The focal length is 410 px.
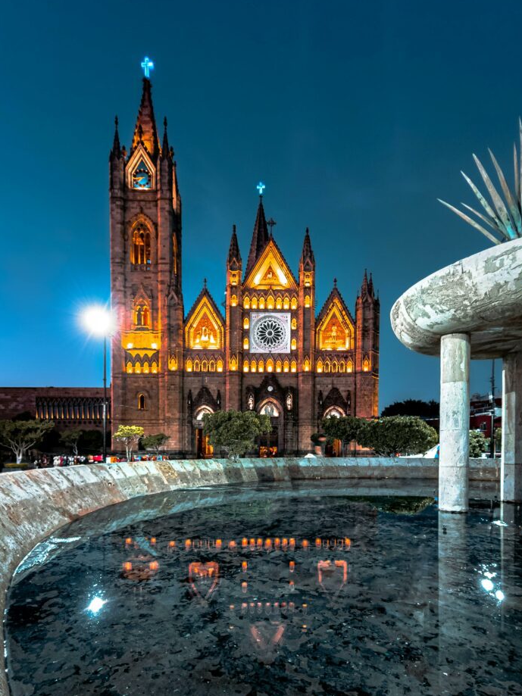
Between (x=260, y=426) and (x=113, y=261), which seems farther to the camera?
(x=113, y=261)

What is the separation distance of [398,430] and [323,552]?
20256 mm

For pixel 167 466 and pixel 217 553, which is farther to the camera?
pixel 167 466

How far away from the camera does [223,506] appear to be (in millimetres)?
8107

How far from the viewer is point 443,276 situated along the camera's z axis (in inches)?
285

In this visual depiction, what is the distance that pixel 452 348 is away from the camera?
26.6 feet

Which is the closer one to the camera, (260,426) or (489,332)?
(489,332)

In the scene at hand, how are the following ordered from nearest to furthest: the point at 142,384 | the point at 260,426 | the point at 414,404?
the point at 260,426 < the point at 142,384 < the point at 414,404

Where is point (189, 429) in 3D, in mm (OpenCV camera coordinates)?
(-8773, 9979, 49709)

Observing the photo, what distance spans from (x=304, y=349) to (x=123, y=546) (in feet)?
153

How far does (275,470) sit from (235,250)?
42.5m

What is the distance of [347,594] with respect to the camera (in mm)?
3596

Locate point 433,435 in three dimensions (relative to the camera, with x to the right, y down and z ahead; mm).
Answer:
(10095, 5113, 23971)

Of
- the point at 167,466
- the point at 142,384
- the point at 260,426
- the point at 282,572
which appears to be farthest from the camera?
the point at 142,384

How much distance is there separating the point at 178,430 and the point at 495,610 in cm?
4771

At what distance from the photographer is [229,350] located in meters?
50.5

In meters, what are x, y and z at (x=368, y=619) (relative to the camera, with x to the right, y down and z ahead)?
(0.83, 2.10, 3.14)

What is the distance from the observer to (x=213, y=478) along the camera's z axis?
11.7 meters

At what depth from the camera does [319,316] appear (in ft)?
172

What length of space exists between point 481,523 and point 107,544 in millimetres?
5956

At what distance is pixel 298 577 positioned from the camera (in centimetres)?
402

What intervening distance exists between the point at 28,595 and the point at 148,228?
56131 mm

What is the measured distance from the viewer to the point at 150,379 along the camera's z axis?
166ft
